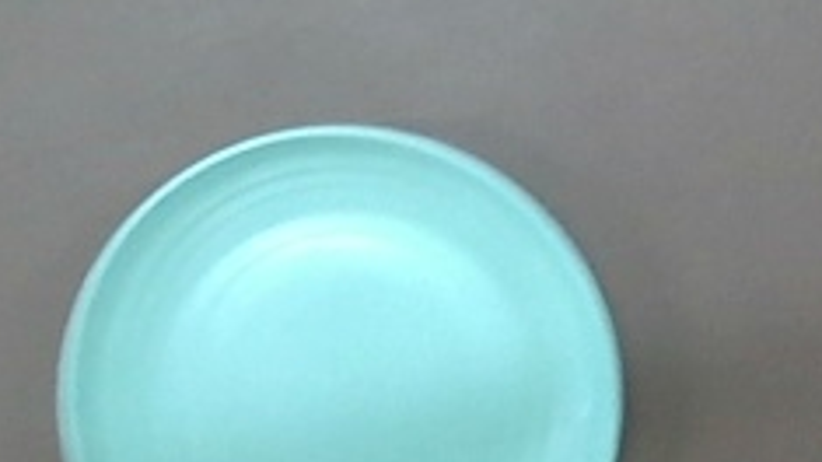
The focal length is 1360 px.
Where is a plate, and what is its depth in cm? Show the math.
Position in the image: (341, 379)
Endpoints: (61, 400), (620, 400)
Size in the image = 620 − 61 = 559 px
True size ≈ 19.8 cm
Depth = focal length × true size / size in the image = 1360 × 19.8 / 559 = 48.2 cm
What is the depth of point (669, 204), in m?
0.497
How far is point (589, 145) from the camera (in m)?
0.493
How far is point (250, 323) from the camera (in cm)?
49.2
